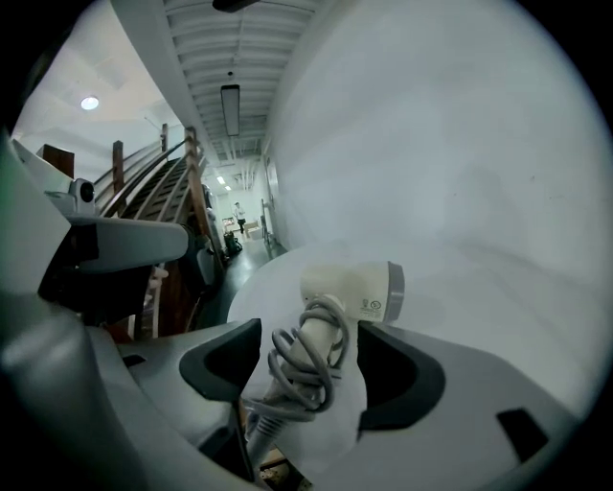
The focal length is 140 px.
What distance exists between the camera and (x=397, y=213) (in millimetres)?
576

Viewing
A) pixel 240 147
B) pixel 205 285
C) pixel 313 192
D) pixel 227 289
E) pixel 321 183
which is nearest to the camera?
pixel 321 183

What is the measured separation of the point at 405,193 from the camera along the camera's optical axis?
0.512 metres

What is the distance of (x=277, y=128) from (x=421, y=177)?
90.91 inches

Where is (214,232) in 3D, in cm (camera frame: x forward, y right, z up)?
(239.7, -172.6, 31.4)

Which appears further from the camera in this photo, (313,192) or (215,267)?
(215,267)

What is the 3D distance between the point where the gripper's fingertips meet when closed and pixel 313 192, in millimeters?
1332

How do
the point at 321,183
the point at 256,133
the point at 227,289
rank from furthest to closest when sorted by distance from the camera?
the point at 256,133
the point at 227,289
the point at 321,183

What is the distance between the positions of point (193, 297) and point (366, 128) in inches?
86.31

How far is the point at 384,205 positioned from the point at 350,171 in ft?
1.071

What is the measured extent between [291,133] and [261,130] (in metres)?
1.795

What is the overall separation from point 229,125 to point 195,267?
227.9cm

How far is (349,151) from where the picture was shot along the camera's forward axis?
2.428ft

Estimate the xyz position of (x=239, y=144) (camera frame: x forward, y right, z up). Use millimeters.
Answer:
(2890, -1645, 2607)

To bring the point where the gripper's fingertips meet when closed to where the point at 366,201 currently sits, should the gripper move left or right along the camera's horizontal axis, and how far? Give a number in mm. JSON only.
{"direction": "right", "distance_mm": 343}

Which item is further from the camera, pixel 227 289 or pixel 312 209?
pixel 227 289

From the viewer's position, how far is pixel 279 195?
99.39 inches

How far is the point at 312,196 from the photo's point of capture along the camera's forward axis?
132.6cm

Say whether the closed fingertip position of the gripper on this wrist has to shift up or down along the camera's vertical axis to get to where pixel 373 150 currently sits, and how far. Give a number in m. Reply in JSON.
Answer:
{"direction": "up", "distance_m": 0.548}

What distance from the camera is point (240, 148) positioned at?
3075 millimetres

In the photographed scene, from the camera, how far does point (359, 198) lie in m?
0.779

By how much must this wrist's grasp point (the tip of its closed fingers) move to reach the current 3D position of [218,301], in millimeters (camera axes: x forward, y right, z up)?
(1496, -1110, -616)

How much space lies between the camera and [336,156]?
858mm

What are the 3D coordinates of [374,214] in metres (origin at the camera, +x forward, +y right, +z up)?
(0.711, 0.363, 0.187)

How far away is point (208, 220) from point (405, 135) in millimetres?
2690

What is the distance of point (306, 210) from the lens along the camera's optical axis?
1.531 m
